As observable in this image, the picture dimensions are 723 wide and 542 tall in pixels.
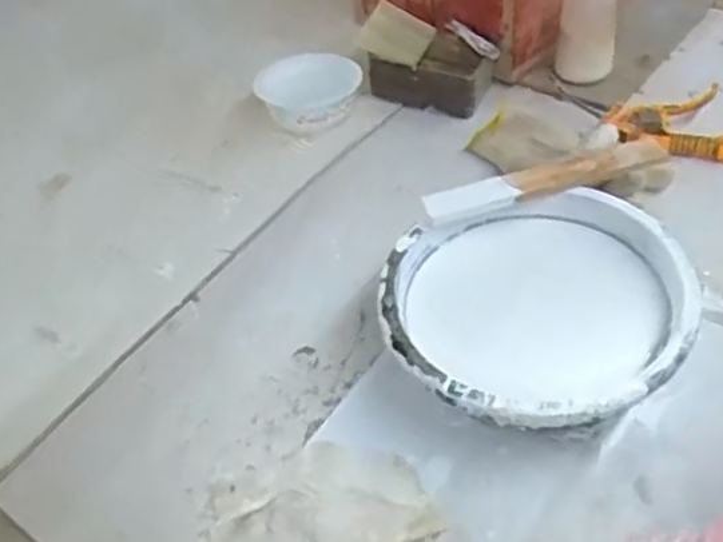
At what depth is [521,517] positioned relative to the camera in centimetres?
54.5

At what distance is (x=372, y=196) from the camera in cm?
79.5

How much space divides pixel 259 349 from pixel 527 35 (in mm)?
459

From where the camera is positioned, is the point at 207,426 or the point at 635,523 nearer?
the point at 635,523

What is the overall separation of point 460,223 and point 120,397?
31.2cm

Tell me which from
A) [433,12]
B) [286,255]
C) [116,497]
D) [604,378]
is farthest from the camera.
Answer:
[433,12]

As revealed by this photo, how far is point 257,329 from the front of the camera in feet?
2.315

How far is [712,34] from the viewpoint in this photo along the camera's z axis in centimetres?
95.4

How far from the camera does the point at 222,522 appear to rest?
22.23 inches

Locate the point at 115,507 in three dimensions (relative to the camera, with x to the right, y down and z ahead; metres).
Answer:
(-0.183, 0.177, 0.607)

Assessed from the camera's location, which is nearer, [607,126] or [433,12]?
[607,126]

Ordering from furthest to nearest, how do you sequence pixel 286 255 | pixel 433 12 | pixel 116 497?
1. pixel 433 12
2. pixel 286 255
3. pixel 116 497

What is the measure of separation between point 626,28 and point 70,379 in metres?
0.718

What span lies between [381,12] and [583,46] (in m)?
0.221

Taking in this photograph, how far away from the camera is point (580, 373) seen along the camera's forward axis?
1.771 feet

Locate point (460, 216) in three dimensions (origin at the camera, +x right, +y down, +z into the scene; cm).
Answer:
(7.8, -4.3, 64.1)

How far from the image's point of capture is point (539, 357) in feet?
1.839

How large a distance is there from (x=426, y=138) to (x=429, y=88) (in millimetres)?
54

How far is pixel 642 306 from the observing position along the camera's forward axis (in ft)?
1.913

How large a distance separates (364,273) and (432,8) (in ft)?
1.185

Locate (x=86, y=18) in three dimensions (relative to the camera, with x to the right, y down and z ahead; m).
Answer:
(-0.388, -0.357, 1.147)

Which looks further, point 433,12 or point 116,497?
point 433,12

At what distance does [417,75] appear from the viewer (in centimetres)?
86.6
